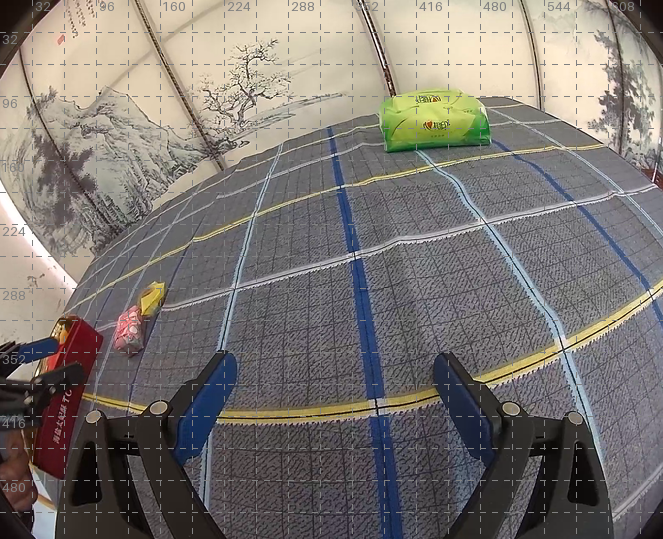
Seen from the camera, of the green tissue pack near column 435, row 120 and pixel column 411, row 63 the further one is pixel column 411, row 63.
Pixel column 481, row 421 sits 59 millimeters from the camera.
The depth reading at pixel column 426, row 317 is 136 millimeters.
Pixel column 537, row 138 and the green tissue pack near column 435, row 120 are 163 millimeters apart.
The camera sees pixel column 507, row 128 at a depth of 276 millimeters.
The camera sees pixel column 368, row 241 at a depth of 195 millimeters.
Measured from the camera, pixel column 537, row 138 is 239 millimeters away.
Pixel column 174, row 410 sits 62 millimeters from the camera.
